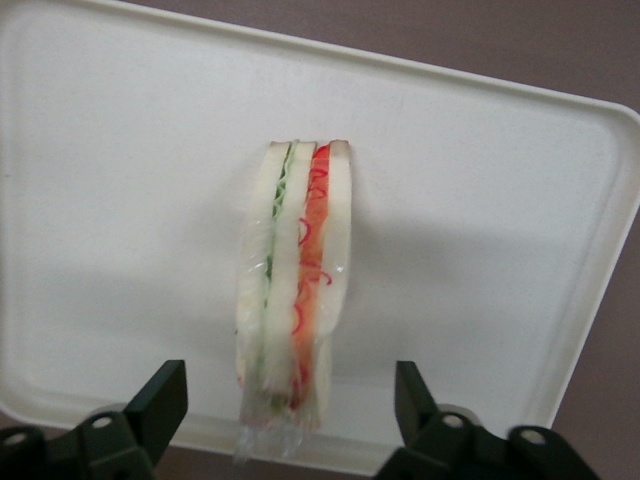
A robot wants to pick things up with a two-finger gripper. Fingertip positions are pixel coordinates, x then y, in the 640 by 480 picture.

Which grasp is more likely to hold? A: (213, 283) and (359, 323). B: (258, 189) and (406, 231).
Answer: A

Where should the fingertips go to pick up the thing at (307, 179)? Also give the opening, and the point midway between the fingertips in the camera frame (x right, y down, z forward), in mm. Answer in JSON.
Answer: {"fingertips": [[224, 285], [363, 293]], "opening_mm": 74, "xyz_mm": [-15, 23, 205]}

